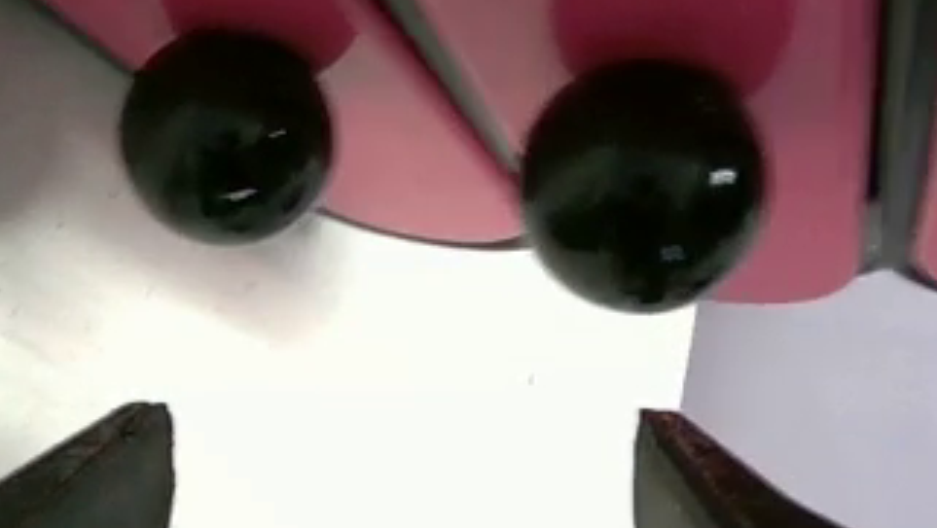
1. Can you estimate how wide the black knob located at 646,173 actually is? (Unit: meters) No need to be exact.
About 0.03 meters
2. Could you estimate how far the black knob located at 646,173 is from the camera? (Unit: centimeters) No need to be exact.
About 13 centimeters
